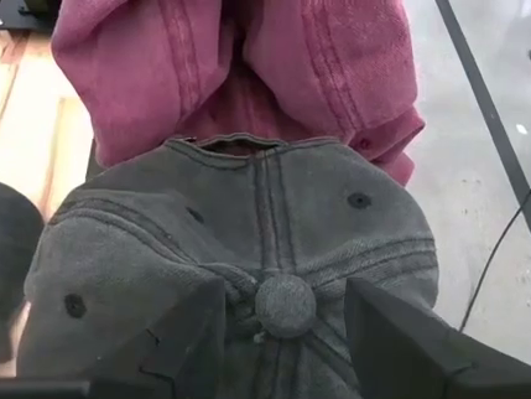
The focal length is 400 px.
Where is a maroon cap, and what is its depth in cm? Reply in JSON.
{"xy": [230, 74], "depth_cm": 22.0}
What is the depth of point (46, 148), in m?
0.488
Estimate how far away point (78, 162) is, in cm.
48.1
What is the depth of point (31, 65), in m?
0.551
